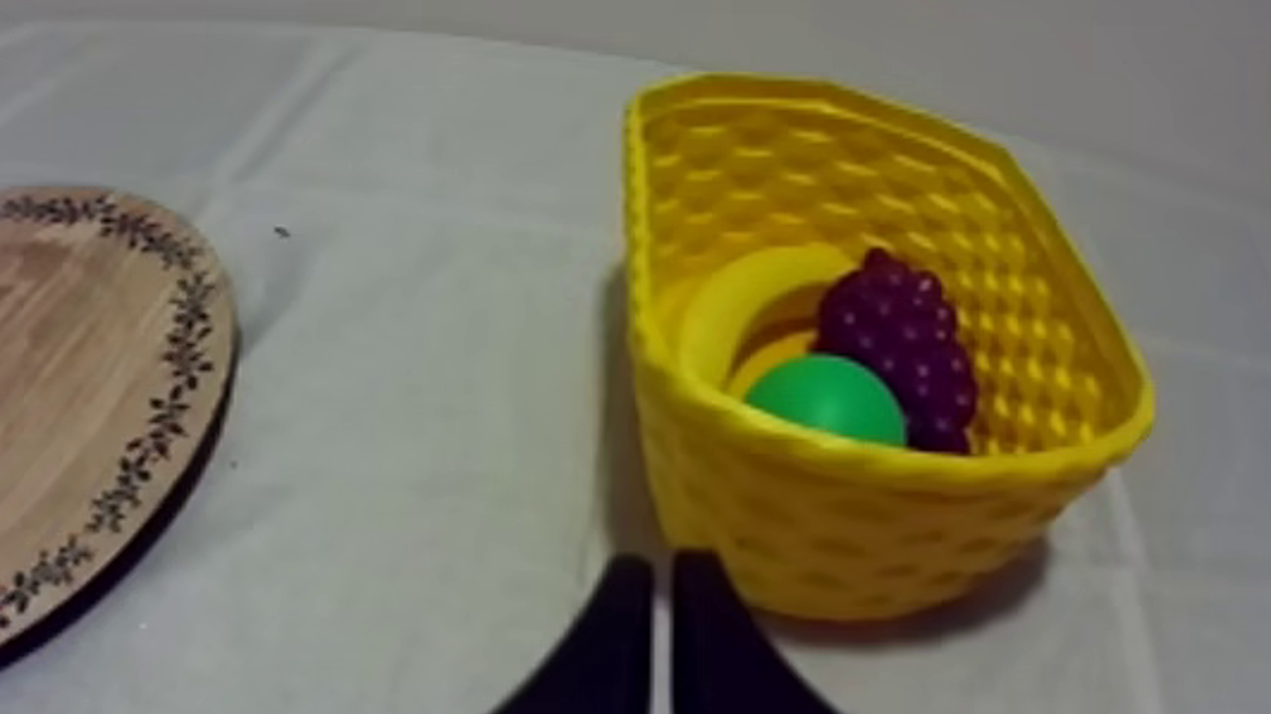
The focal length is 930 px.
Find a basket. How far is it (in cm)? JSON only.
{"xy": [827, 521], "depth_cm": 26.1}
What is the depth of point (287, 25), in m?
0.59
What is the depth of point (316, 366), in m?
0.37
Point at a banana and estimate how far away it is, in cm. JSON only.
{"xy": [744, 302], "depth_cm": 39.1}
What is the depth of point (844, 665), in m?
0.31
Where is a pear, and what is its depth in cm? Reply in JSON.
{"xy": [827, 397], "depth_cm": 32.5}
